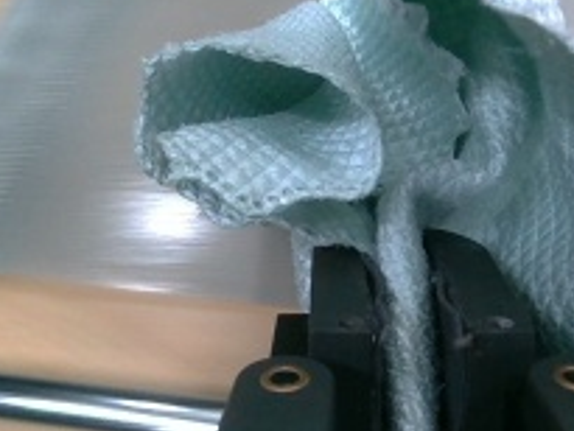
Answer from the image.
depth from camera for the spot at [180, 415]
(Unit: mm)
111 mm.
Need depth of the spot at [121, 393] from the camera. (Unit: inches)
5 in.
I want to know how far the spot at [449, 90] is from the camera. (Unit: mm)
91 mm.
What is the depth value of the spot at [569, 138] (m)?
0.08 m.
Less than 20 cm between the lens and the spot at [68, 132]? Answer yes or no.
Yes.
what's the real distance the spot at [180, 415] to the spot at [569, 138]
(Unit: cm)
8 cm.
